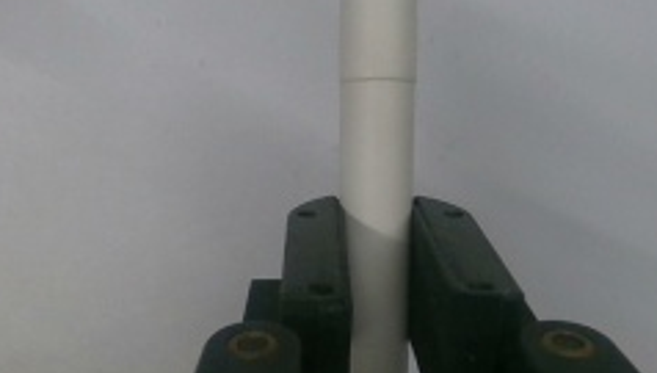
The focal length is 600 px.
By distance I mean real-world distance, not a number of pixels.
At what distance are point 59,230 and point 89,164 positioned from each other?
1.9 centimetres

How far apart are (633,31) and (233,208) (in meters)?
0.117

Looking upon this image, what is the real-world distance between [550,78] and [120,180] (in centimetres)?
11.6

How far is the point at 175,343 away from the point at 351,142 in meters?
0.090

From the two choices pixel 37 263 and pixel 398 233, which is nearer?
pixel 398 233

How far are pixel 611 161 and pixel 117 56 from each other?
13.2cm

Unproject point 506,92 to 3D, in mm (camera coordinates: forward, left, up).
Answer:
(161, -47, 25)

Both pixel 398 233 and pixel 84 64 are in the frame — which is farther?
pixel 84 64

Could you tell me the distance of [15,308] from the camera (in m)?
0.148

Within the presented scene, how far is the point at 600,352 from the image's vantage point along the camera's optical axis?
0.065 metres

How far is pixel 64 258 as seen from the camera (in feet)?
0.491

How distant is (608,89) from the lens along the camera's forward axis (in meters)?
0.162

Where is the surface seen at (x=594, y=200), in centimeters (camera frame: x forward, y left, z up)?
(15.7, -6.9, -0.4)

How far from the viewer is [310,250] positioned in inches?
3.09

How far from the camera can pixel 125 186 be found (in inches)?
6.01

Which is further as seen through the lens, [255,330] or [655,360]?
[655,360]

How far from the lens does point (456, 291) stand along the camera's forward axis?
6.8 centimetres

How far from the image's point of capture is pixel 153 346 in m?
0.148

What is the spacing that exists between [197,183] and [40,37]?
57 mm

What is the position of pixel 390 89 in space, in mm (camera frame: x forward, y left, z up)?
(81, -8, 13)

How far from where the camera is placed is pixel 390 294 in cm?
8.4
